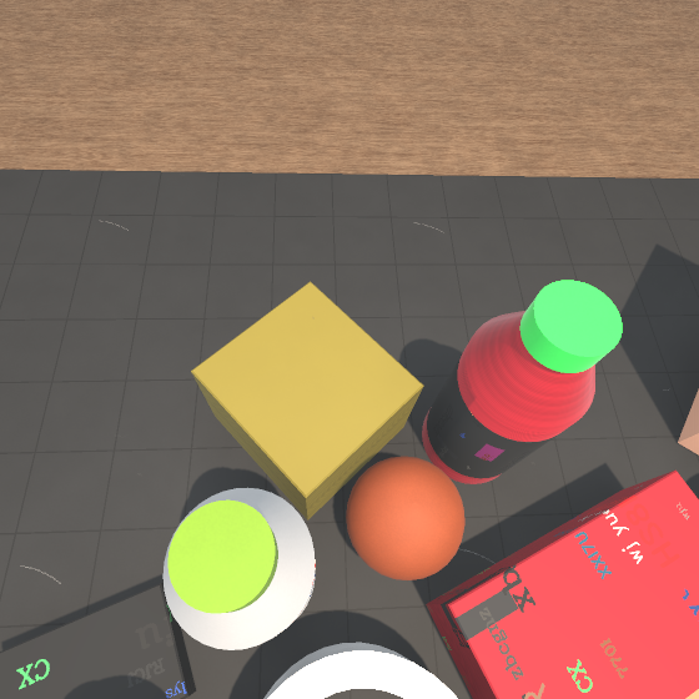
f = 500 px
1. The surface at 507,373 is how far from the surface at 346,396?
approx. 75 millimeters
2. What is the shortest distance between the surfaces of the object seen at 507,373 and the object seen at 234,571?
approx. 81 millimeters
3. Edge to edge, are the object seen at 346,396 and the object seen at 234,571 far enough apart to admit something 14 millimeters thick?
no
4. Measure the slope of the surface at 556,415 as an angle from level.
approx. 63°
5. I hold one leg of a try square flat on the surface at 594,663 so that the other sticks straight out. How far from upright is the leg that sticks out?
approx. 0°
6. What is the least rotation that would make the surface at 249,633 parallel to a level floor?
approx. 62°
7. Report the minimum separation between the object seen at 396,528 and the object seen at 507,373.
approx. 10 millimeters
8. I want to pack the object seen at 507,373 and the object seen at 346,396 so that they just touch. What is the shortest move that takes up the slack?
approx. 11 millimeters
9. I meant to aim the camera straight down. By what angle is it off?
approx. 27°
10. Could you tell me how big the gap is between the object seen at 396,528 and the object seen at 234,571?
approx. 19 millimeters
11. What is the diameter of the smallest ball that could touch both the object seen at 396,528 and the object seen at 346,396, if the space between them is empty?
approx. 6 millimeters
